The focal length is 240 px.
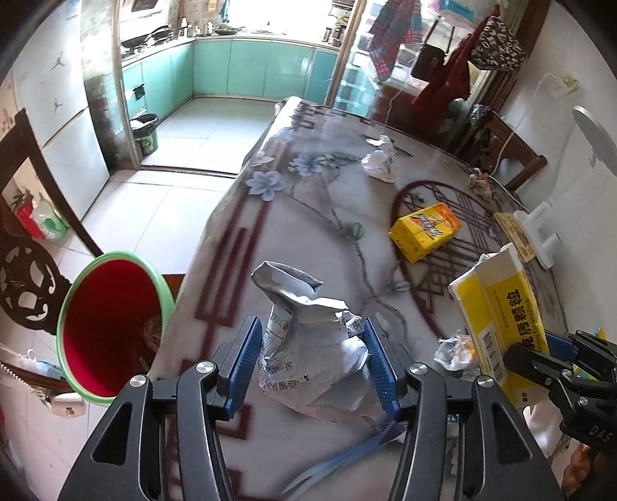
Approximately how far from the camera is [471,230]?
1.320ft

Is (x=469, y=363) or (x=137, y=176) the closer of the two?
(x=469, y=363)

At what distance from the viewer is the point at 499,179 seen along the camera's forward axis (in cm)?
70.9

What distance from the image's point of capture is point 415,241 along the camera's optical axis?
0.954 feet

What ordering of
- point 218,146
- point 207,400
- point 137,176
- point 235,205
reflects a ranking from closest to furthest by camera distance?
point 207,400, point 235,205, point 137,176, point 218,146

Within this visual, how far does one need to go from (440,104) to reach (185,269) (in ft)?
4.647

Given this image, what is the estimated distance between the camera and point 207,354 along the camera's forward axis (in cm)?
20.2

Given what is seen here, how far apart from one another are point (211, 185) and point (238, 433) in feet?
4.681

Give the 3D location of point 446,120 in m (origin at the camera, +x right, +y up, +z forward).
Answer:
(0.710, 0.722, 0.916)

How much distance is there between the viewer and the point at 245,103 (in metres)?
2.060

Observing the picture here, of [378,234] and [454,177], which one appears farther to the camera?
[454,177]

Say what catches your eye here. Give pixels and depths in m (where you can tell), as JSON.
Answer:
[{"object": "crumpled silver foil bag", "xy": [309, 347], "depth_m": 0.094}, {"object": "dark wooden chair", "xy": [27, 246]}]

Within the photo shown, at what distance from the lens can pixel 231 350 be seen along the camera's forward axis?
89 millimetres

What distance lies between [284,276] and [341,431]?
0.185 meters

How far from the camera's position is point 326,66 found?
1.702m

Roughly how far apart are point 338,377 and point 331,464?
0.164 m

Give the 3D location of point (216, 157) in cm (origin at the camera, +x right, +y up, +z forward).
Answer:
(-65.8, 73.1, 149.0)

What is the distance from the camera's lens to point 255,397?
19.1 cm
